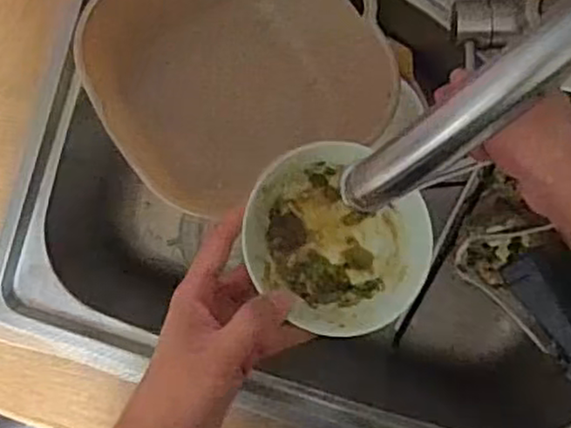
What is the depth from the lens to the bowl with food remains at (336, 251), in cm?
45.9
